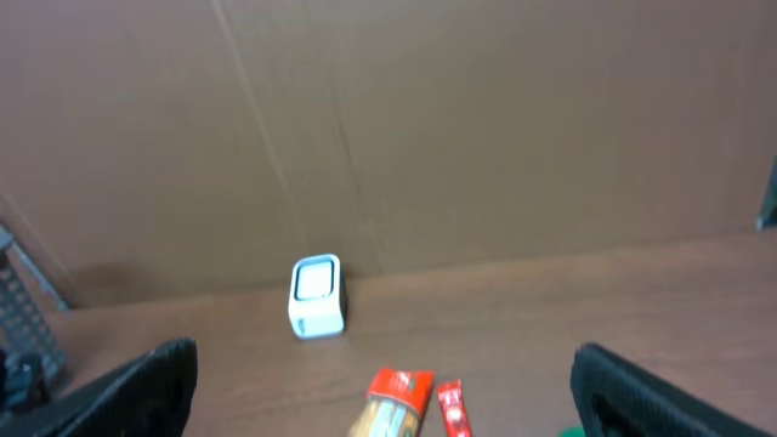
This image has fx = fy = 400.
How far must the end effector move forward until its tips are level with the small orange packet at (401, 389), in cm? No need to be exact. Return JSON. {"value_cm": 29}
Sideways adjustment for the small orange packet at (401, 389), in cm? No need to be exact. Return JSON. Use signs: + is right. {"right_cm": 2}
